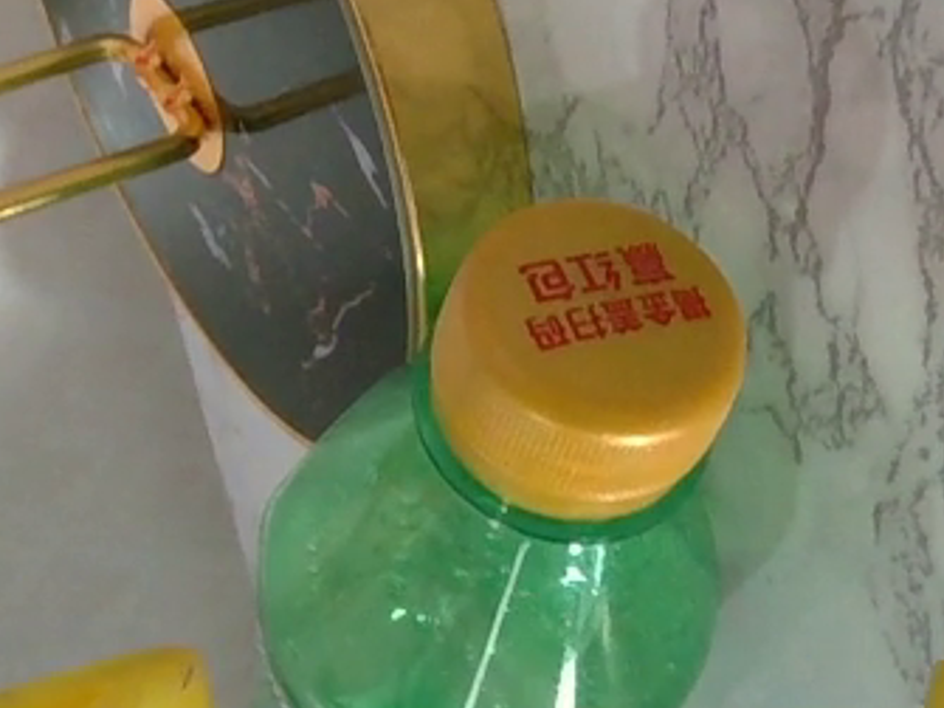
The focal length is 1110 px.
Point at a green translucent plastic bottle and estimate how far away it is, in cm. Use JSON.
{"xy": [486, 585], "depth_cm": 12.2}
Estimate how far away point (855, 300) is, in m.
0.12
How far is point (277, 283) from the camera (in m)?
0.20
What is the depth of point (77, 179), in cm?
18.2
